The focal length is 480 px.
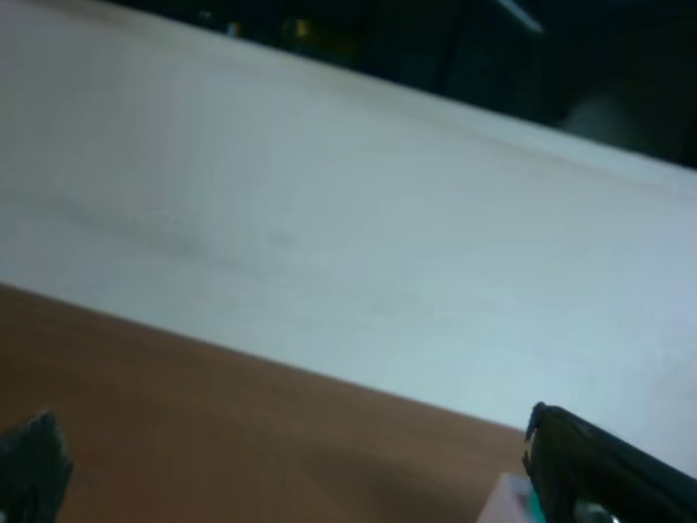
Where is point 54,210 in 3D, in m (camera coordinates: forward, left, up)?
(0.610, 0.394, 0.069)

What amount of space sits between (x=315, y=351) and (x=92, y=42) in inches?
19.05

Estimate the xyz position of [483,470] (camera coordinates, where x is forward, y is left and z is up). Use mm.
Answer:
(576, -156, -244)

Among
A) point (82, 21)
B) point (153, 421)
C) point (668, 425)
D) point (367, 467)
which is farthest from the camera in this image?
point (668, 425)

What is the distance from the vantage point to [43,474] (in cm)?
8.2

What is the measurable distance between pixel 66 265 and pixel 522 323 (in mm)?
623

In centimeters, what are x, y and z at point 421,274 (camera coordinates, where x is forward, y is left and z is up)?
(63.9, -9.3, -1.7)

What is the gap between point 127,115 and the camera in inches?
22.78

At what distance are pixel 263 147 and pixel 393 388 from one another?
0.372 meters

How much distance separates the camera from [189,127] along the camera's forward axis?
584mm

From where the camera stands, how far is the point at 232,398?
549mm

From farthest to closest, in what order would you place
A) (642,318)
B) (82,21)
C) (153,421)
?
1. (642,318)
2. (82,21)
3. (153,421)

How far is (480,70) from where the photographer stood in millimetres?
585

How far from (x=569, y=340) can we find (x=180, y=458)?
0.510 meters

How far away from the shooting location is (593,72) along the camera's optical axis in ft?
1.930

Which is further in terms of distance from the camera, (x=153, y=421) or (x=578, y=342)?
(x=578, y=342)

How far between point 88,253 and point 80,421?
0.269 metres

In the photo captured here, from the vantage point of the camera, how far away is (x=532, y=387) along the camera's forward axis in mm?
684

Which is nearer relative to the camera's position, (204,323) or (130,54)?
(130,54)

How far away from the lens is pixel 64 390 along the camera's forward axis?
46.9 cm

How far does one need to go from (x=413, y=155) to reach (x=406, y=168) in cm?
1.8

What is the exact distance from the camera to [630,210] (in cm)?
62.0

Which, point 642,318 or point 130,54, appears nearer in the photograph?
point 130,54
